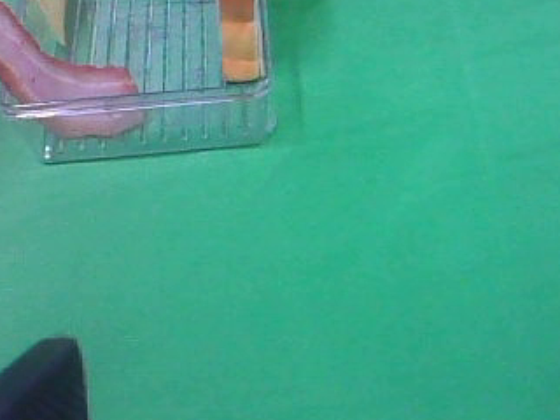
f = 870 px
Is the tray at (165,116) less than 20 centimeters away from the gripper tips or not? Answer yes or no. -> no
